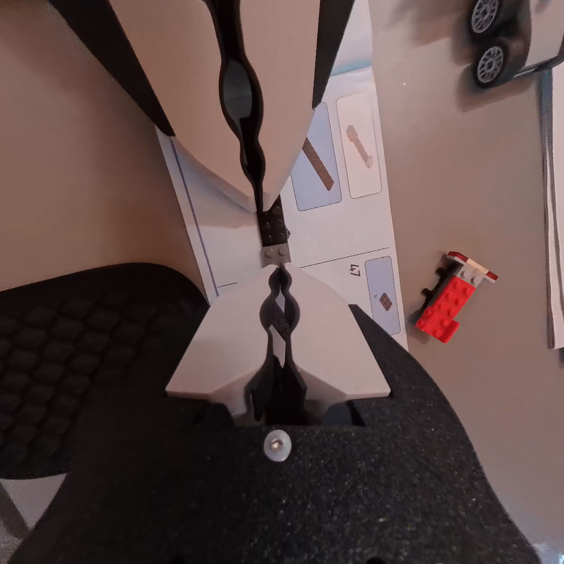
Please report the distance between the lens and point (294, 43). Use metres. 0.081 metres.
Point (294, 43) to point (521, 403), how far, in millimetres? 267 millimetres.
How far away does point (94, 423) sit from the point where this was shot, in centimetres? 14.7 centimetres.
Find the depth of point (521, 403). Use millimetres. 179 millimetres.
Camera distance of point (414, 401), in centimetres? 6.3 centimetres.
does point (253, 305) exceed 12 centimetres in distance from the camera No.
